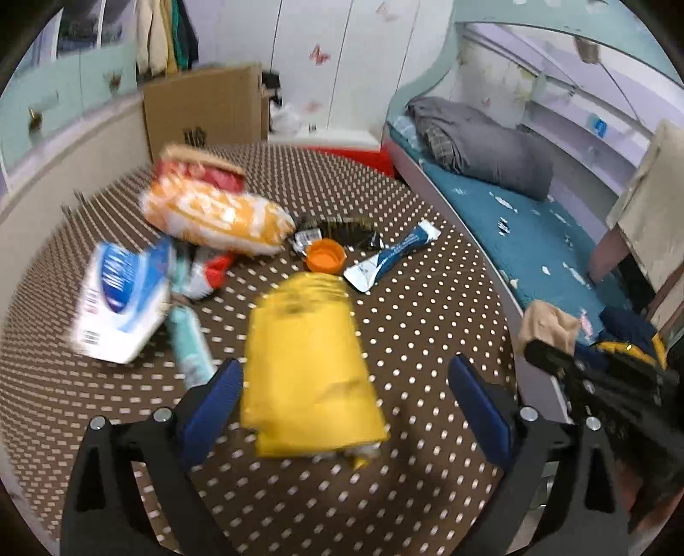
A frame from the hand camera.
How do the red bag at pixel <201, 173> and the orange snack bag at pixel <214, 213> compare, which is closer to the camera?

orange snack bag

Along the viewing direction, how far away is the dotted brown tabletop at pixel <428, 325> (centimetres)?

18.5

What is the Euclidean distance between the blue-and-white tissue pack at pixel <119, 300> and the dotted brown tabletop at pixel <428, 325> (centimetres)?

22.6

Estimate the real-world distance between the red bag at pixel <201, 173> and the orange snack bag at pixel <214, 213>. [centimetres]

7.5

